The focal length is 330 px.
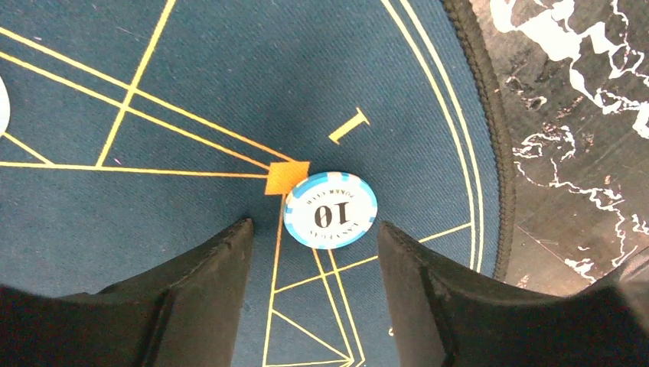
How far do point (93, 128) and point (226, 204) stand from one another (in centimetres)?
5.5

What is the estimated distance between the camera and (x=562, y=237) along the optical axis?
0.197 meters

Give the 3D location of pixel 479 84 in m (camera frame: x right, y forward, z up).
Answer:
(0.062, 0.127, 0.040)

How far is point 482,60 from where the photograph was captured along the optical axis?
0.123 metres

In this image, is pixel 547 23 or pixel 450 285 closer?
pixel 450 285

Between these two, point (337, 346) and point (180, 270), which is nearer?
point (180, 270)

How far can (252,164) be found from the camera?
0.431 feet

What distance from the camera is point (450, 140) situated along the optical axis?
0.460 feet

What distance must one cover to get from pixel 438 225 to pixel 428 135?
0.053m

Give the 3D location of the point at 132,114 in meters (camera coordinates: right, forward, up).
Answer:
(-0.064, 0.113, 0.025)

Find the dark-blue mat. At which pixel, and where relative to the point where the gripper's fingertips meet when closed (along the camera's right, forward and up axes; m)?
(190, 100), offset (-0.042, -0.036, 0.047)

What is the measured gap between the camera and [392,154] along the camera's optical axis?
0.457ft

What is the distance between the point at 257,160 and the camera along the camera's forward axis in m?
0.131

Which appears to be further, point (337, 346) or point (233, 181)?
point (337, 346)

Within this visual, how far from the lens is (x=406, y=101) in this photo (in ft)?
0.417

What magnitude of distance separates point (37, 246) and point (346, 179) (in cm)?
13.1

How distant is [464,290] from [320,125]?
7.9 cm

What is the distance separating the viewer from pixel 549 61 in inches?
5.20
